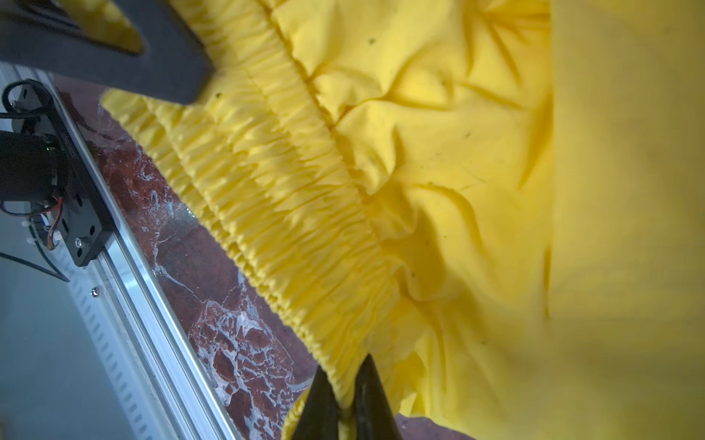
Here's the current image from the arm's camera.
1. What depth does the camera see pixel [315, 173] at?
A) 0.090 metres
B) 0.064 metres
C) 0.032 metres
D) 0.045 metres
A
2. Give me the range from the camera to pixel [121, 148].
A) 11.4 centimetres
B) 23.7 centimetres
B
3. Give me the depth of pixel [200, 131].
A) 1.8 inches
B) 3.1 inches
B
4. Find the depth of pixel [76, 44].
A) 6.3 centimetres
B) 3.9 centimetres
A
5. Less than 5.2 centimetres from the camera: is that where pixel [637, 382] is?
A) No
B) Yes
A
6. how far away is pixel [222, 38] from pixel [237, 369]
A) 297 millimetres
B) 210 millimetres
B
